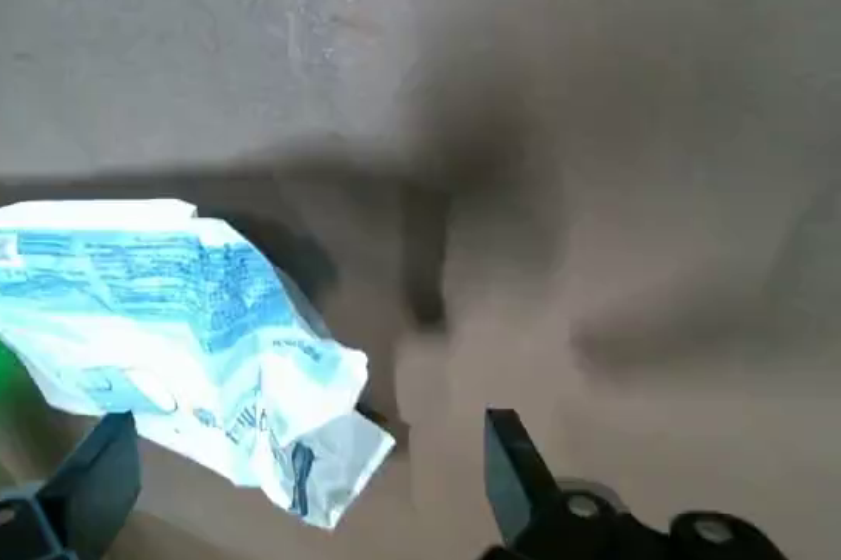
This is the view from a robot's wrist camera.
Query: What is the forward (approach-axis) distance from the jaw tips to the packet seen at x=139, y=312?
a. 3.8 cm
b. 1.8 cm
Result: a
Query: What's the lateral misalignment of the packet seen at x=139, y=312 relative to the jaws?
a. 5.9 cm to the right
b. 5.9 cm to the left
Result: b
